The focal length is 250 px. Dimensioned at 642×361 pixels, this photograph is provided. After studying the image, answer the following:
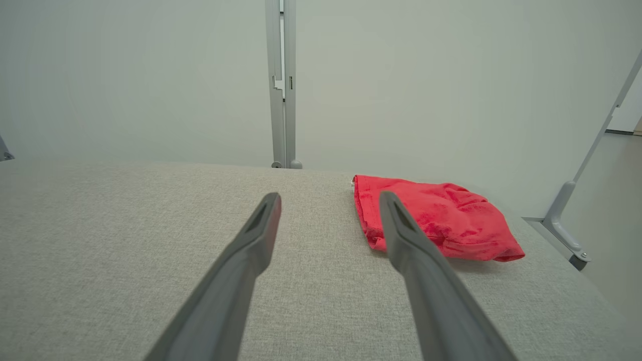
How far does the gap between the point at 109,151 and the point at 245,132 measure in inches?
17.94

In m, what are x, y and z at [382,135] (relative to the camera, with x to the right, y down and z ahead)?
(0.186, -0.130, 0.725)

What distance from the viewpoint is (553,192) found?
0.81 m

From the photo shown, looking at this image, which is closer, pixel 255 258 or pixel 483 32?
pixel 255 258

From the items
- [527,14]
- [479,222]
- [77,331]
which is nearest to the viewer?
[77,331]

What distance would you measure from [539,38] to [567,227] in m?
0.69

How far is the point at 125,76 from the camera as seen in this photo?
2.227ft

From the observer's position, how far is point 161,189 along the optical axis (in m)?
0.37

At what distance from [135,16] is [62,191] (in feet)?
1.70

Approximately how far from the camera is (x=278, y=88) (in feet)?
2.25

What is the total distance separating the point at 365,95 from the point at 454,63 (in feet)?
0.78

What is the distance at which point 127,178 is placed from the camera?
0.40m

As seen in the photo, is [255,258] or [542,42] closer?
[255,258]

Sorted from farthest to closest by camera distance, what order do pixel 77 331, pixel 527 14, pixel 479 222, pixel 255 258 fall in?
pixel 527 14, pixel 479 222, pixel 77 331, pixel 255 258

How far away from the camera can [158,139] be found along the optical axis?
2.491 feet

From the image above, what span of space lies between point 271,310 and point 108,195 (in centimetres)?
31.3

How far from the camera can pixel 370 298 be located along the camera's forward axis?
0.23 metres

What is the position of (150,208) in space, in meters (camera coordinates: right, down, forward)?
(-0.230, 0.039, 0.331)

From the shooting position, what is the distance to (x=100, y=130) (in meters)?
0.75

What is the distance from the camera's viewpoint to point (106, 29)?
625mm

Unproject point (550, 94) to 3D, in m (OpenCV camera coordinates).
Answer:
(0.644, -0.237, 0.662)

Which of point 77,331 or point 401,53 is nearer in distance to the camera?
point 77,331

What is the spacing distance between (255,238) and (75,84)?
0.97 m
